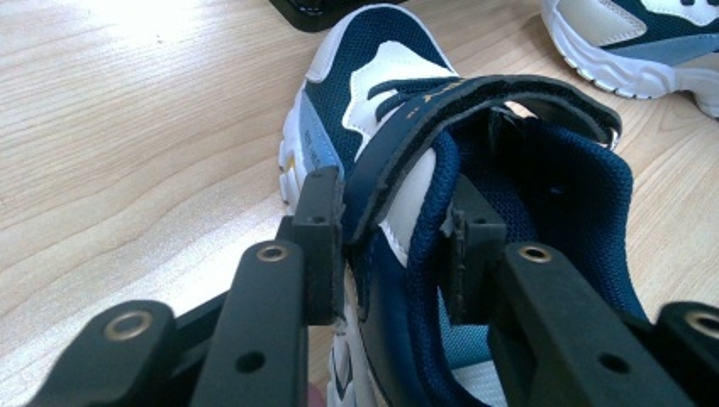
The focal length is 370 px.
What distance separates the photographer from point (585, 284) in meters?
0.06

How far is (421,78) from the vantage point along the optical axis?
141mm

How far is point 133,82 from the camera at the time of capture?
18.0cm

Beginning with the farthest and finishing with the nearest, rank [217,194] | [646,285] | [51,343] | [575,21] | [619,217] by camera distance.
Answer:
[575,21]
[646,285]
[217,194]
[51,343]
[619,217]

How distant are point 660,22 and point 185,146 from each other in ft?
0.96

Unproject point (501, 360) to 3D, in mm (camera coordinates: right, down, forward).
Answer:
(28, 31, 72)

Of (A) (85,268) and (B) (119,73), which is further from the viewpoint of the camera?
(B) (119,73)

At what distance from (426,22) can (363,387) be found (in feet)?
0.78

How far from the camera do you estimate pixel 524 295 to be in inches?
2.47

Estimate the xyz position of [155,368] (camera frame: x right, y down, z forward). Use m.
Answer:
(-0.029, 0.024, 0.052)

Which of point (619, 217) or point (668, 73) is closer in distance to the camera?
point (619, 217)

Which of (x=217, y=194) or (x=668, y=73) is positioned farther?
(x=668, y=73)

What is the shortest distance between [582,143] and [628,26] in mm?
203

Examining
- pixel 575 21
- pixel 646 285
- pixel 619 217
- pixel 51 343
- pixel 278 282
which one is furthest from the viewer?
pixel 575 21

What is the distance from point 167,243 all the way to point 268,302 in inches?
4.30

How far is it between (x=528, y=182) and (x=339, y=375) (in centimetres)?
9.1

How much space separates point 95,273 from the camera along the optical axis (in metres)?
0.14

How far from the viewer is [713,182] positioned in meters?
0.25

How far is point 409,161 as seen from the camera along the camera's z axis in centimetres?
8.6

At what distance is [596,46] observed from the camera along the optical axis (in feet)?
0.81

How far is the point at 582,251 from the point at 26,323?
0.18 meters

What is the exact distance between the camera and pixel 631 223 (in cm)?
21.3

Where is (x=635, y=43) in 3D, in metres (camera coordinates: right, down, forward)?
(0.181, -0.104, 0.238)
